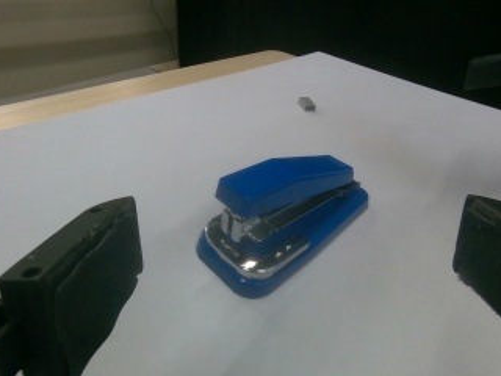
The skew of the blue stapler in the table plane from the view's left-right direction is 41 deg.
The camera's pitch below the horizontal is 37 deg.
